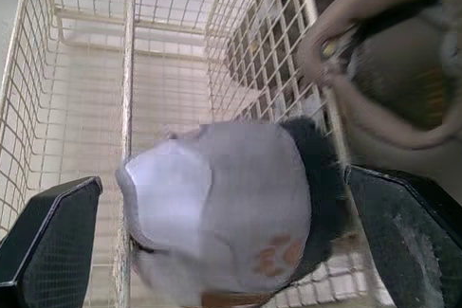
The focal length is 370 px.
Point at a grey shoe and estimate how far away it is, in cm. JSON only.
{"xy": [218, 217], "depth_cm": 9.6}
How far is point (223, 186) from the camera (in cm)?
9.8
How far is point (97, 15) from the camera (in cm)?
32.6
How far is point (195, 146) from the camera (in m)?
0.104
